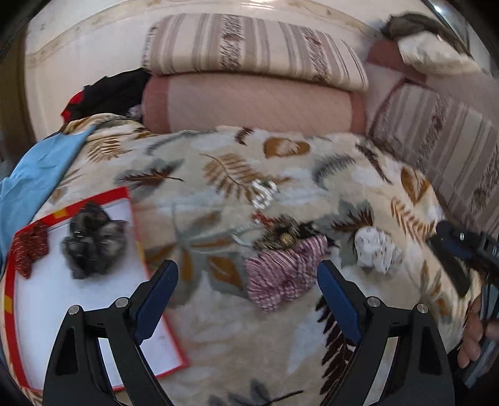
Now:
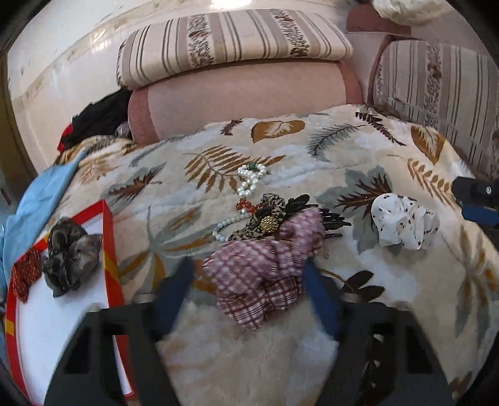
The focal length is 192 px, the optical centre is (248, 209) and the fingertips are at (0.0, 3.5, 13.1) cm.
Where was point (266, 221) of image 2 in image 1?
[285, 237]
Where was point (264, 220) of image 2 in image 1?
[283, 235]
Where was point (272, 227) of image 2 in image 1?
[289, 242]
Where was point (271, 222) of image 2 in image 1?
[288, 238]
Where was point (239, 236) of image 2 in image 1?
[265, 245]
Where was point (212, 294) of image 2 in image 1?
[234, 285]
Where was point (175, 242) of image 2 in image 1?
[200, 239]
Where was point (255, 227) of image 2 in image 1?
[276, 239]
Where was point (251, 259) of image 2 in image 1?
[283, 265]
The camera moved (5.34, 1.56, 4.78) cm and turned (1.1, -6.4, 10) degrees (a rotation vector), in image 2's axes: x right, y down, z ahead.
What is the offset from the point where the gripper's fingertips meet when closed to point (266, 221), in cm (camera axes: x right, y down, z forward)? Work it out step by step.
In image 1: (285, 237)
Lens distortion: small
Without the rotation = (285, 237) rotated by (-1.1, 6.4, -10) degrees = (313, 233)
Parallax in x = 313 − 266 = 47 px
Pixels from centre = 313 − 248 = 65 px
Depth = (focal length × move right − pixels from centre × move ahead) ÷ parallax = (192 × 5.34 − 65 × 4.78) ÷ 47 = (1025.28 − 310.7) ÷ 47 = 714.58 ÷ 47 = 15.2 cm
Right of the camera = (x − centre x) × depth ÷ focal length = (266 − 248) × 15.2 ÷ 192 = 1.4 cm
Down from the camera = (y − centre y) × depth ÷ focal length = (221 − 209) × 15.2 ÷ 192 = 0.9 cm
From the fingertips = (right, down, depth) − fingertips = (1.4, 0.9, 15.2) − (0.0, 3.5, 13.1) = (1.4, -2.6, 2.1) cm
Would the fingertips close on that exact spot? no
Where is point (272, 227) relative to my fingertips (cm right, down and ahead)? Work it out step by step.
In image 1: (289, 242)
Lens distortion: small
Without the rotation = (289, 242) rotated by (-1.1, 6.4, -10) degrees = (318, 237)
Parallax in x = 318 − 272 = 46 px
Pixels from centre = 318 − 248 = 70 px
Depth = (focal length × move right − pixels from centre × move ahead) ÷ parallax = (192 × 5.34 − 70 × 4.78) ÷ 46 = (1025.28 − 334.6) ÷ 46 = 690.68 ÷ 46 = 15.0 cm
Right of the camera = (x − centre x) × depth ÷ focal length = (272 − 248) × 15.0 ÷ 192 = 1.9 cm
Down from the camera = (y − centre y) × depth ÷ focal length = (227 − 209) × 15.0 ÷ 192 = 1.4 cm
From the fingertips = (right, down, depth) − fingertips = (1.9, 1.4, 15.0) − (0.0, 3.5, 13.1) = (1.9, -2.1, 1.9) cm
Would the fingertips close on that exact spot? no
